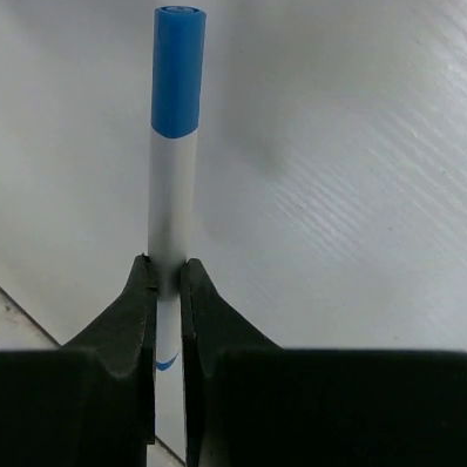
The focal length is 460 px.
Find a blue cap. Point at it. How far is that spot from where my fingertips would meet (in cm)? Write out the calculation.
Where the fingertips would meet: pixel (171, 266), depth ≈ 14.9 cm
Blue cap: pixel (180, 24), depth ≈ 10.6 cm
Ahead = object depth - fingertip depth = 10.6 - 14.9 = -4.3 cm
Right of the fingertips ≈ 0.3 cm
Down from the fingertips ≈ -6.2 cm
Total distance = √(ahead² + right² + down²) = √((-4.3)² + 0.3² + (-6.2)²) = 7.6 cm
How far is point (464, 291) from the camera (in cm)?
20.4
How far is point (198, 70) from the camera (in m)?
0.114
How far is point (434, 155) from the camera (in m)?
0.187
